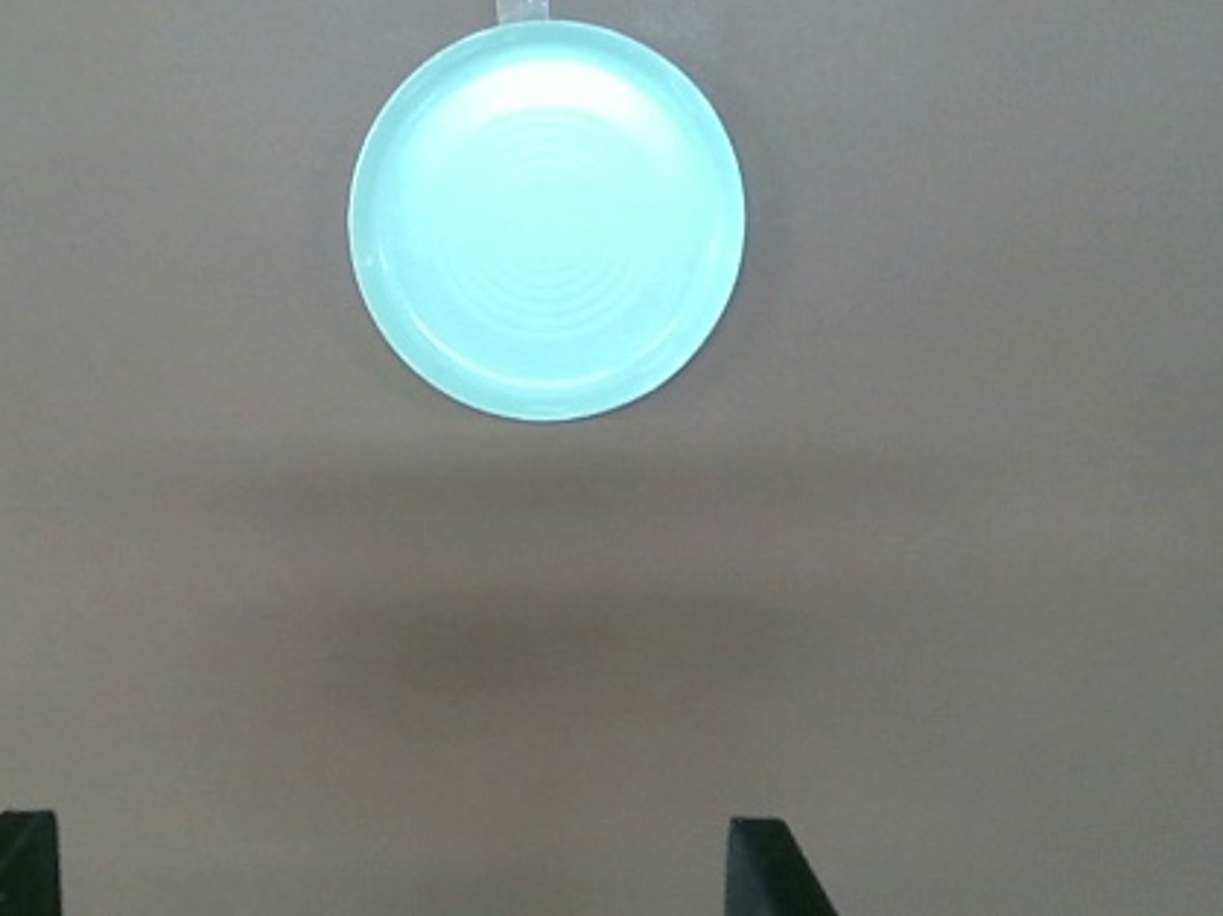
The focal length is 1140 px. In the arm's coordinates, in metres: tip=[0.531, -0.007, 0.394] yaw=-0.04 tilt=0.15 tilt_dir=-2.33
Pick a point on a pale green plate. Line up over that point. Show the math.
Pale green plate: pixel (550, 223)
Spot straight below the gripper: (527, 379)
Error right in the image ≈ 0.011 m
Error up in the image ≈ 0.075 m
Image right, in the arm's axes = (cos(yaw), sin(yaw)) = (cos(-0.04), sin(-0.04)) = (0.999, -0.040)
Image up, in the arm's axes = (-sin(yaw), cos(yaw)) = (0.040, 0.999)
Move = error right × image right + error up × image up = 0.011 × (0.999, -0.040) + 0.075 × (0.040, 0.999) = (0.014, 0.074) m
New position = tip + move = (0.531, -0.007) + (0.014, 0.074) = (0.545, 0.067) m
Distance to move = √(0.014² + 0.074²) = 0.075 m
Lined up before the move (within 0.02 m)? 0.075 ≥ 0.02, so no
